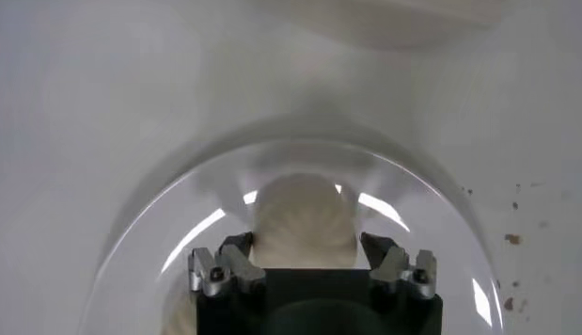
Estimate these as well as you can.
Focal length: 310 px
Q1. Which object has the greater depth, the spot at 274,156 or the spot at 377,93?
A1. The spot at 377,93

Q2. does the spot at 405,46 sit further than 20 cm away from the lens
Answer yes or no.
A2. Yes

Q3. How far does the spot at 405,46 sit from the spot at 484,315?
A3. ~23.4 cm

Q4. Tell me which of the spot at 565,22 and the spot at 11,124 sits nearer to the lens.
A4. The spot at 11,124

Q5. Work out how far the spot at 86,211 is from the camera's viewpoint.
A5. ~23.5 cm

Q6. The spot at 11,124 to the spot at 377,93, how far?
A6. ~28.4 cm

